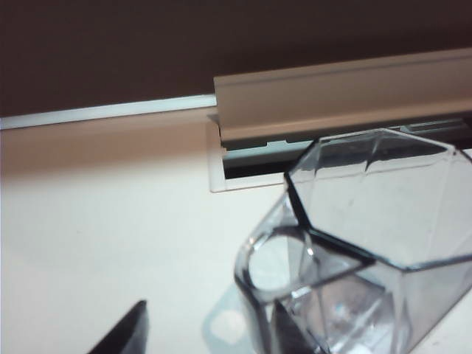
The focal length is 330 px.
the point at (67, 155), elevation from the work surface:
0 mm
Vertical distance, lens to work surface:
189 mm
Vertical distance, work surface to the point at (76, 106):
25 mm
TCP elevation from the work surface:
101 mm
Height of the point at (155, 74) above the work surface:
52 mm
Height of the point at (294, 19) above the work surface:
95 mm
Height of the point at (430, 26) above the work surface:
75 mm
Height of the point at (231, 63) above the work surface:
57 mm
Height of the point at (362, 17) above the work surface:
91 mm
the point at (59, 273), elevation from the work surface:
0 mm
